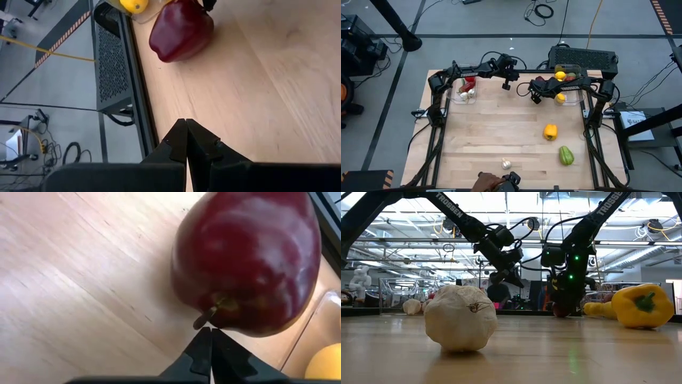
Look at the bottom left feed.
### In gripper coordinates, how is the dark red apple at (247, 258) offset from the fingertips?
right: 1.0 cm; up: 4.4 cm; back: 1.7 cm

